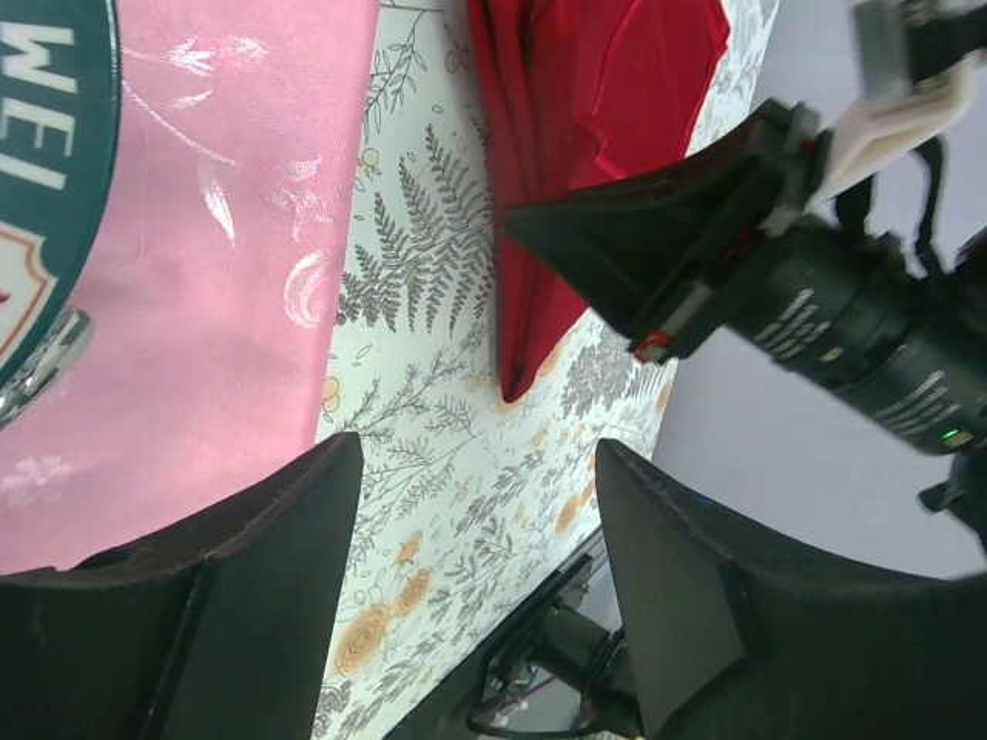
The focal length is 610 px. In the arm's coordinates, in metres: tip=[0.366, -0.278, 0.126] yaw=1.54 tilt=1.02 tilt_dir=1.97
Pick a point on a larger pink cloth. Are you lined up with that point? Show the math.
Larger pink cloth: at (207, 289)
Spot straight below the gripper: (235, 350)
Gap right in the picture ~ -0.004 m
Gap up in the picture ~ 0.022 m
Picture right, in the arm's axes = (cos(yaw), sin(yaw)) = (cos(1.54), sin(1.54)) = (0.031, 1.000)
Picture up, in the arm's axes = (-sin(yaw), cos(yaw)) = (-1.000, 0.031)
Move = gap right * picture right + gap up * picture up = -0.004 * (0.031, 1.000) + 0.022 * (-1.000, 0.031) = (-0.022, -0.003) m
New position = tip + move = (0.366, -0.278) + (-0.022, -0.003) = (0.344, -0.281) m
Length of the move = sqrt((-0.022)**2 + (-0.003)**2) = 0.022 m
Lined up (within 0.02 m)? 0.022 >= 0.02, so no
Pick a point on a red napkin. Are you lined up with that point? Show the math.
Red napkin: at (594, 85)
Spot straight below the gripper: (235, 350)
Gap right in the picture ~ 0.241 m
Gap up in the picture ~ 0.064 m
Picture right, in the arm's axes = (cos(yaw), sin(yaw)) = (cos(1.54), sin(1.54)) = (0.031, 1.000)
Picture up, in the arm's axes = (-sin(yaw), cos(yaw)) = (-1.000, 0.031)
Move = gap right * picture right + gap up * picture up = 0.241 * (0.031, 1.000) + 0.064 * (-1.000, 0.031) = (-0.057, 0.243) m
New position = tip + move = (0.366, -0.278) + (-0.057, 0.243) = (0.309, -0.035) m
Length of the move = sqrt((-0.057)**2 + 0.243**2) = 0.250 m
Lined up (within 0.02 m)? 0.250 >= 0.02, so no
